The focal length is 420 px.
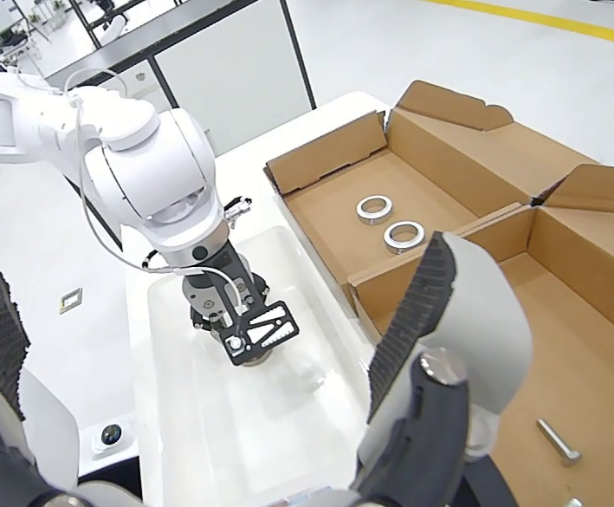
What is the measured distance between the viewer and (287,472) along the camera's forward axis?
1.348 ft

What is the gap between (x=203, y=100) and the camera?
3.553ft

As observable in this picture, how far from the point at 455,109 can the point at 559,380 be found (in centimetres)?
51.1

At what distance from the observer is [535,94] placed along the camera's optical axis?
1.933 metres

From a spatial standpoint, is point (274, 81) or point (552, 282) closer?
point (552, 282)

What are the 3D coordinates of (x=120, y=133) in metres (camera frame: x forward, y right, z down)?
(0.314, -0.152, -0.096)

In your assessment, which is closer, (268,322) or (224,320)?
(268,322)

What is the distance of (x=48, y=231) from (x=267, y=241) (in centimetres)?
225.1

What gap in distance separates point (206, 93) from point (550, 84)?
159.5 cm

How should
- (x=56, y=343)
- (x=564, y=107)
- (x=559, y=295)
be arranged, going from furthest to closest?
(x=564, y=107) → (x=56, y=343) → (x=559, y=295)

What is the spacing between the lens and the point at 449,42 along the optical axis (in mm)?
2480

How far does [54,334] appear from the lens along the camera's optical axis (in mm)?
1637

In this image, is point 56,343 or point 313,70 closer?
point 56,343

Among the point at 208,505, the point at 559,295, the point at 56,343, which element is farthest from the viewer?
the point at 56,343

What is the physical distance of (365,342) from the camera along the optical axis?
0.489 metres

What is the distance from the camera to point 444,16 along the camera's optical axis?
2.742 m

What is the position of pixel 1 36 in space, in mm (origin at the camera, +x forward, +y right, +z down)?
(4293, -3636, -2604)

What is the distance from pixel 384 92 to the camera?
90.84 inches

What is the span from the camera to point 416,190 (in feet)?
2.147

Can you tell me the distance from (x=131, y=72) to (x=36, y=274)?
5.127 ft

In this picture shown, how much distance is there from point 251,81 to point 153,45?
0.270m

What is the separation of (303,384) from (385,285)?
143 mm

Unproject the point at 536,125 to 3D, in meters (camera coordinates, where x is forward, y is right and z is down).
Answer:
(1.790, 0.886, -0.505)
